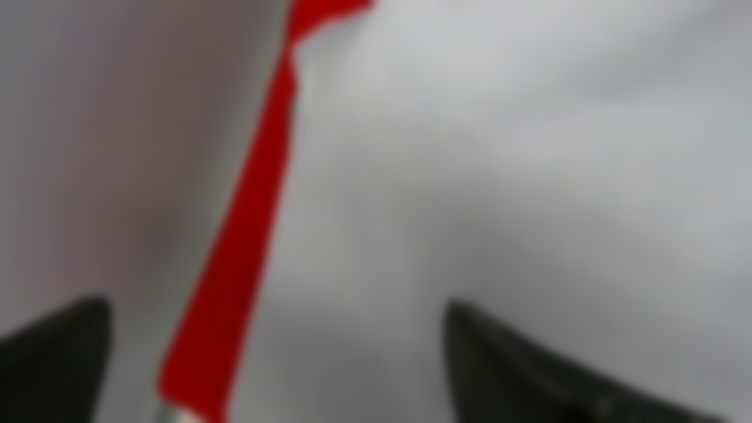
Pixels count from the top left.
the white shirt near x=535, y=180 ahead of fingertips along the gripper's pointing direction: 2.2 in
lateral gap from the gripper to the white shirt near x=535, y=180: 3.2 in right
